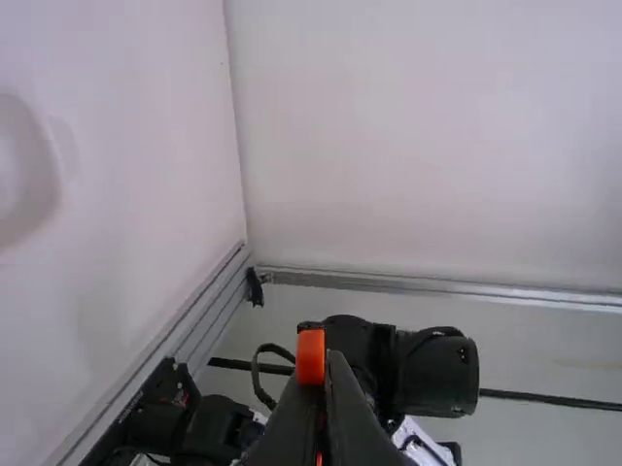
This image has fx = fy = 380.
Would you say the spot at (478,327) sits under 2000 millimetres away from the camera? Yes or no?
yes
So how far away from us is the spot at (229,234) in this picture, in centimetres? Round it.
89 centimetres
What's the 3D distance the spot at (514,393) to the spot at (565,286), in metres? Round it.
0.34 metres
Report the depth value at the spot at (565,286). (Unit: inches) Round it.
36 inches
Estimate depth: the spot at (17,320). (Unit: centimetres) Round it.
38 centimetres
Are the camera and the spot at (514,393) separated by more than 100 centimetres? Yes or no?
no
